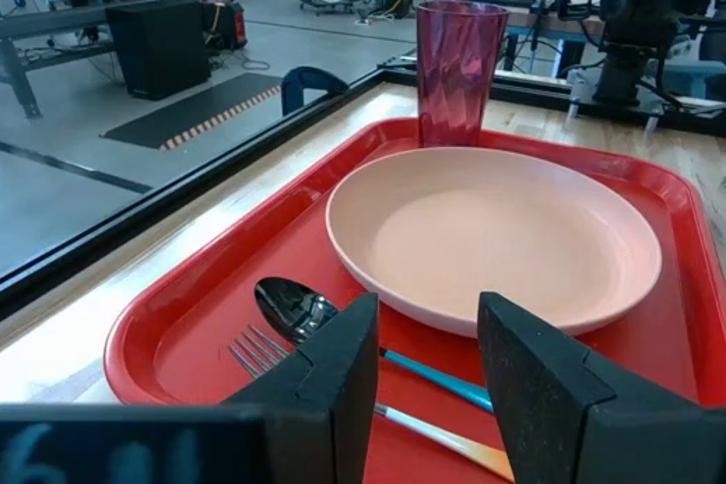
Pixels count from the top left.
Operator: Am I supposed to move up or down in my camera frame to point at the tray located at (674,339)?
Robot: down
Operator: how far in front of the tool tip is the plate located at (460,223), along the approach
Use inches.
Robot: about 11.0 inches
Operator: Distance from the end of the fingers to the fork, please. Use inches.
Robot: about 7.7 inches
Operator: In its own camera frame, must the tool tip rise or drop to point straight at the cup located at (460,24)?
Robot: up
Operator: left or right for the tray
Robot: right
Operator: I need the approach-axis distance from the fingertips to the cup. Use inches.
Robot: about 13.6 inches
